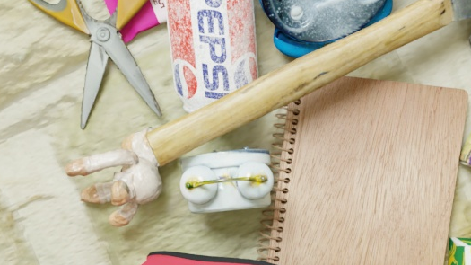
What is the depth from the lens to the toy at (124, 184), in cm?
77.6
